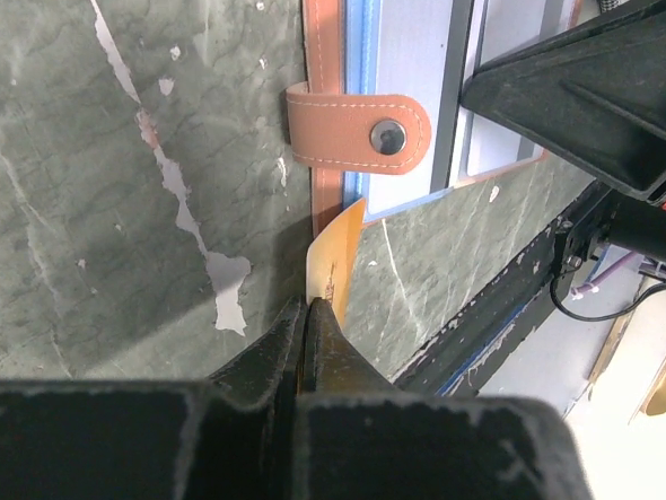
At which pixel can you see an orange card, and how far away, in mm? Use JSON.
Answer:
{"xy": [333, 246], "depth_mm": 154}

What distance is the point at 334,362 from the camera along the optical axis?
9.0 centimetres

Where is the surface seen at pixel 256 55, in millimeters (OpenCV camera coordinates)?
(-22, -57, 129)

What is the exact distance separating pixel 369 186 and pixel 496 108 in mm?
62

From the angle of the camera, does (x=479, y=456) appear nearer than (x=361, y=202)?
Yes

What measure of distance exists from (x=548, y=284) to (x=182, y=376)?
1.103 ft

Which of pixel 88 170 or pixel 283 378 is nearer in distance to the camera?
pixel 283 378

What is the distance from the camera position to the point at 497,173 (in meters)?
0.23

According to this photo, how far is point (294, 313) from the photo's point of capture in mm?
124

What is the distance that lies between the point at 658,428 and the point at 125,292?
1005 mm

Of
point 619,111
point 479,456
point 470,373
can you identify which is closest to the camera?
point 479,456

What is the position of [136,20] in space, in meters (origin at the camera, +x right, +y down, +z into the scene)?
(-0.047, -0.055, 0.105)

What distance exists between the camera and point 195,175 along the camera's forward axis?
13.0cm

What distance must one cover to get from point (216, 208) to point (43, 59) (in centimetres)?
5.8

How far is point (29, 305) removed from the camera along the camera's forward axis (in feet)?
0.37

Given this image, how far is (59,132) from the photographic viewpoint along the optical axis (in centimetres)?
10.3

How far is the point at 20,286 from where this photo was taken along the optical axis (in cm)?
10.9

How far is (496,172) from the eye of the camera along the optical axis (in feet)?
0.75
